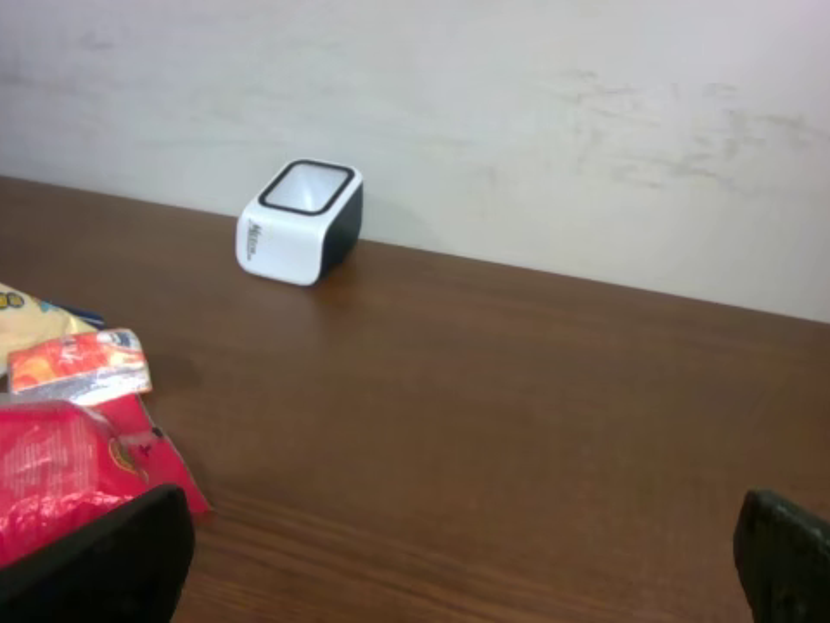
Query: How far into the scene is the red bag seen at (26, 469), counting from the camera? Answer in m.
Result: Roughly 0.261m
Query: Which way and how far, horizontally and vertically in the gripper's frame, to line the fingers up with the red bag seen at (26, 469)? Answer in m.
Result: Left: 0.205m, down: 0.106m
